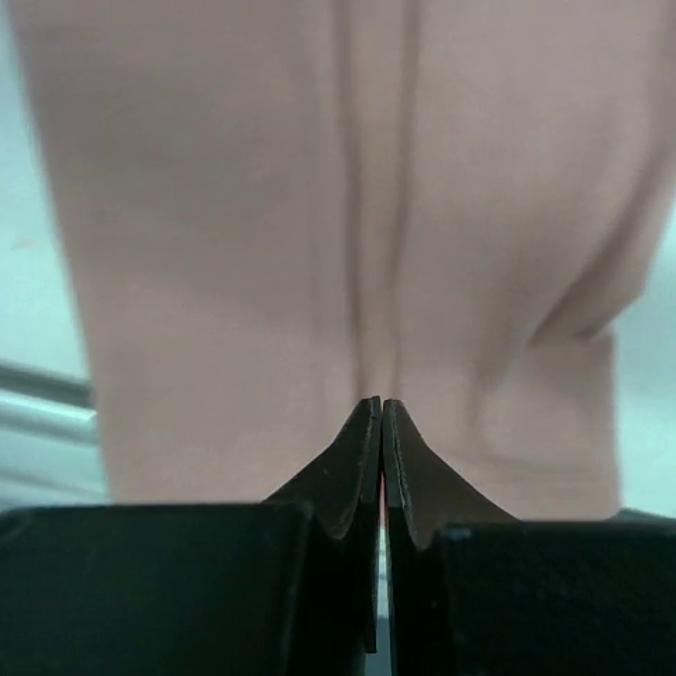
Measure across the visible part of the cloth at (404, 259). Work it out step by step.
Physical span ≈ 23.1 cm
Edge pixels: (68, 259), (651, 259)
Apparent span = 651 - 68 = 583 px
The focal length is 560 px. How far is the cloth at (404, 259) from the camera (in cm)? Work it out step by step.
Distance from the camera = focal length × physical span / apparent span = 560 × 23.1 / 583 = 22.2 cm
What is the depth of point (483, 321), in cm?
23.3
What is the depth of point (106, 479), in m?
0.256
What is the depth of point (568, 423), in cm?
25.7
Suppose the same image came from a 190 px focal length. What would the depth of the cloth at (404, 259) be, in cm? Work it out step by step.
Distance from the camera = focal length × physical span / apparent span = 190 × 23.1 / 583 = 7.5 cm
